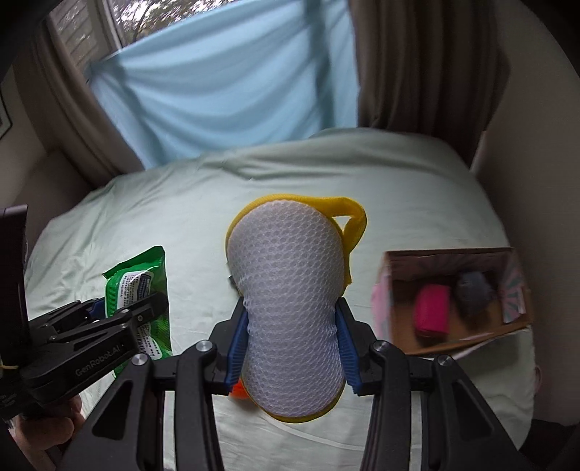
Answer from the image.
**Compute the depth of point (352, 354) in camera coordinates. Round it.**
roughly 7 cm

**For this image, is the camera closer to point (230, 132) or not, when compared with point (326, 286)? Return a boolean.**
false

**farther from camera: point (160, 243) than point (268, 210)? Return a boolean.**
true

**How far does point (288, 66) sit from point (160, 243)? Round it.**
roughly 80 cm

